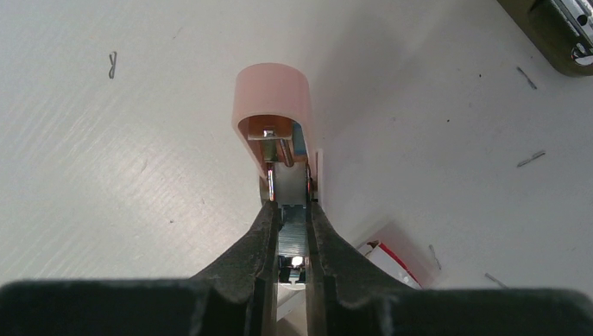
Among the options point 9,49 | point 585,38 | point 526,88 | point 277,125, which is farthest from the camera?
point 9,49

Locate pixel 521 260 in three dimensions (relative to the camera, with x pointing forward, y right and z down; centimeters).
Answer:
(16.7, 10.2, 4.2)

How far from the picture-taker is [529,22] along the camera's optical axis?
14.5 centimetres

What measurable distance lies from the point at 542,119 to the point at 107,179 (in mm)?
202

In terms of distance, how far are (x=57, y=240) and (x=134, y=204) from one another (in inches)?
1.89

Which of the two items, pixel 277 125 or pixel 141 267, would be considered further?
pixel 141 267

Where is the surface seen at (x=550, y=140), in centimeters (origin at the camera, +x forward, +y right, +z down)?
(15.8, 10.9, -1.2)

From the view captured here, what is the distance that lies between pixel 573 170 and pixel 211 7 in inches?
6.85

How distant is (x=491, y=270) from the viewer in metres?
0.17

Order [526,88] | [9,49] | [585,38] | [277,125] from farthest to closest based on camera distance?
[9,49] → [526,88] → [585,38] → [277,125]

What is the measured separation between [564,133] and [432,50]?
0.219ft

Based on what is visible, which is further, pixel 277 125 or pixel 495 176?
pixel 495 176

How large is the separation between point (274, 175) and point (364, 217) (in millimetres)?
52

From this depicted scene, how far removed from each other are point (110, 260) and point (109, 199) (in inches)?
1.27

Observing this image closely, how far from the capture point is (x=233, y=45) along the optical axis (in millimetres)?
166

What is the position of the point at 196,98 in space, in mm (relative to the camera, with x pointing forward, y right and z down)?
(172, -46, -32)

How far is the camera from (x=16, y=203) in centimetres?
18.9

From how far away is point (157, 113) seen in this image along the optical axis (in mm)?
175

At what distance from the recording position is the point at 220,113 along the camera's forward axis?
0.563ft

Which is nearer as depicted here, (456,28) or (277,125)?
(277,125)

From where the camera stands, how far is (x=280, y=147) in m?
0.13

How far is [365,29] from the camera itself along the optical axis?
0.16 meters

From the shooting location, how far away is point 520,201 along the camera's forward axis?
0.16 metres
